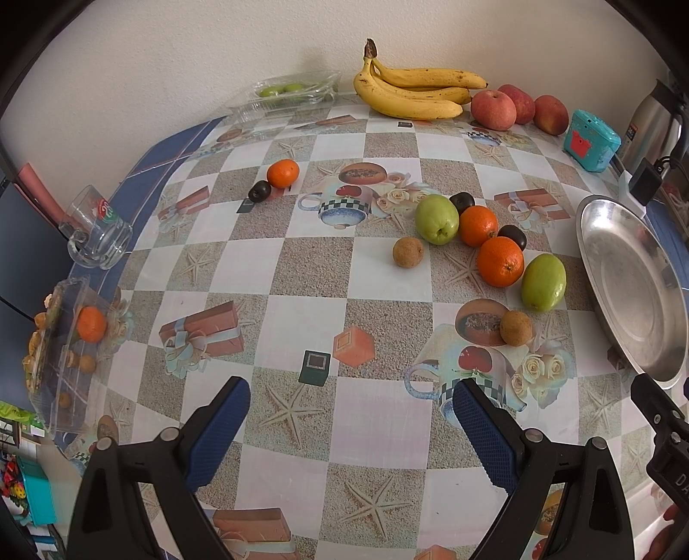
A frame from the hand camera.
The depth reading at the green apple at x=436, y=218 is nineteen centimetres.
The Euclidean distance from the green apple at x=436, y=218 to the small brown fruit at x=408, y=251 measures four centimetres.
